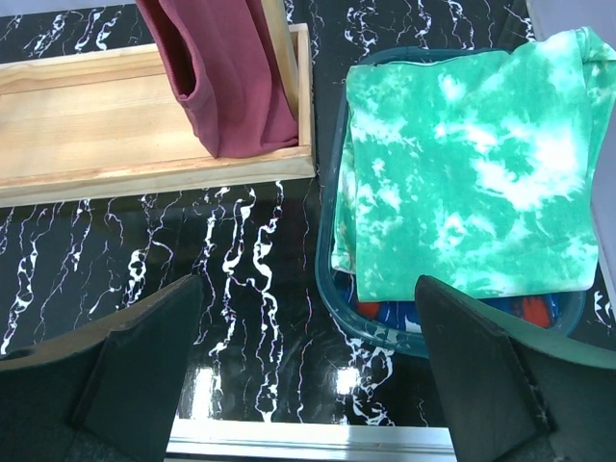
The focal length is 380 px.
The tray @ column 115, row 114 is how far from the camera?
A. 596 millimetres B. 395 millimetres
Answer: A
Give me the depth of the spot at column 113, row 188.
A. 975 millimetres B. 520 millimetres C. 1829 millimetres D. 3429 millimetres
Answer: B
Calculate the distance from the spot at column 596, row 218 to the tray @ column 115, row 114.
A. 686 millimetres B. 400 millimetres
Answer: A
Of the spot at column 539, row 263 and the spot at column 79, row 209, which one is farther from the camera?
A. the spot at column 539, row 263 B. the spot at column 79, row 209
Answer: B
